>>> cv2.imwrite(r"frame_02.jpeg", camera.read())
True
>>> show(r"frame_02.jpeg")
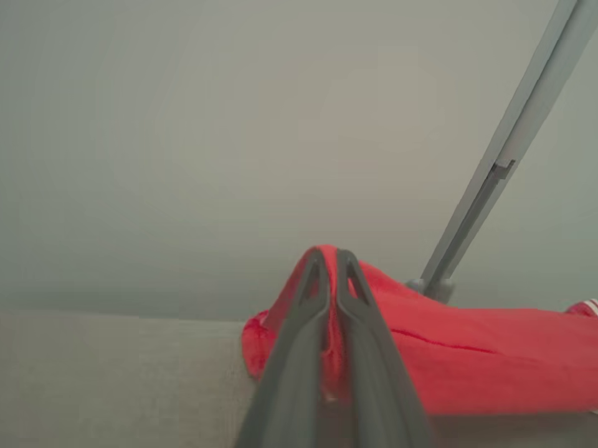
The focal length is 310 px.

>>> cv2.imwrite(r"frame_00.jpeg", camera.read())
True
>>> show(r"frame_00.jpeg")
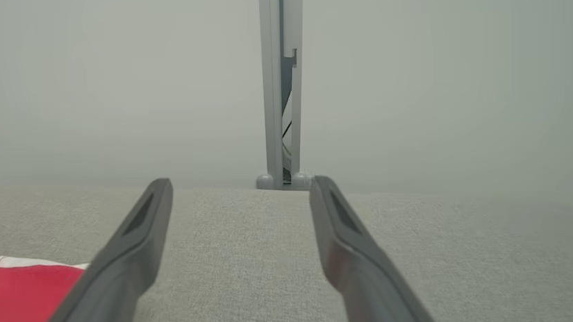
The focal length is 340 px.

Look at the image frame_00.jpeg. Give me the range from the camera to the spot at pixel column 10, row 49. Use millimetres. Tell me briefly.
626 mm, roughly.
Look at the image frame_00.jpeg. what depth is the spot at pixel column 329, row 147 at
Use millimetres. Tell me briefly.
Maybe 724 mm.
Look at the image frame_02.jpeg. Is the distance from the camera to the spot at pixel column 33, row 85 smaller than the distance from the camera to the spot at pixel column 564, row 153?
yep
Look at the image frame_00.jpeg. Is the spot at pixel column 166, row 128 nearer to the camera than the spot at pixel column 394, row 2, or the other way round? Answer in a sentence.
The spot at pixel column 394, row 2 is the nearer one.
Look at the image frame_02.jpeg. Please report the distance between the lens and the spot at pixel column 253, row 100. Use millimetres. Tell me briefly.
Around 401 mm.
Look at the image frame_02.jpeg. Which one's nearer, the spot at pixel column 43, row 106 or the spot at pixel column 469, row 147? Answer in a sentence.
The nearer one is the spot at pixel column 43, row 106.
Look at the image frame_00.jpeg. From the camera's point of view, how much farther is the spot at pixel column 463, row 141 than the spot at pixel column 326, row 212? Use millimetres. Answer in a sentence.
I'd say 612 mm.
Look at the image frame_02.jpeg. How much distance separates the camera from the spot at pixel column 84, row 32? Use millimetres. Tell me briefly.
Somewhere near 354 mm.
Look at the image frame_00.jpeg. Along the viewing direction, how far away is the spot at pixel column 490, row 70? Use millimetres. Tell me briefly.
Somewhere near 643 mm.
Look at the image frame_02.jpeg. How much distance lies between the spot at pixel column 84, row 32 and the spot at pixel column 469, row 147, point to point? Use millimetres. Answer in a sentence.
My estimate is 513 mm.
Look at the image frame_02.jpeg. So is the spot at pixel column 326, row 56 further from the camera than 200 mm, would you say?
yep
